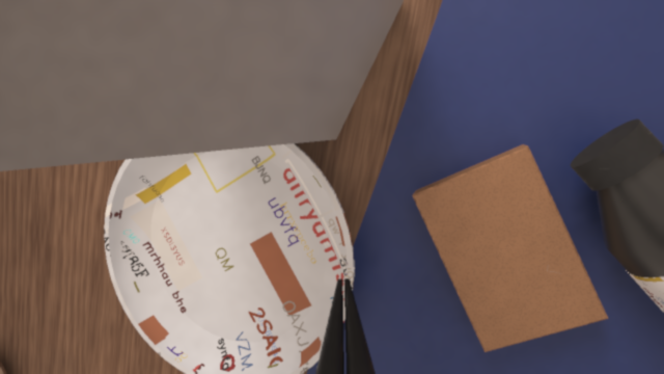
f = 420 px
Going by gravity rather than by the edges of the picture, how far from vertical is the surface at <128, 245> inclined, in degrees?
49
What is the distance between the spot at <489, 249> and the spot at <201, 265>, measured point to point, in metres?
0.18
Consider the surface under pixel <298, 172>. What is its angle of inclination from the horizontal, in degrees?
29
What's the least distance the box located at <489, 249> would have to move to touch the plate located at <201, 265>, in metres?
0.04
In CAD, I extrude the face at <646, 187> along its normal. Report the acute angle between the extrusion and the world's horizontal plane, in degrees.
60
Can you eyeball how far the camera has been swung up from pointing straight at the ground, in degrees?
19
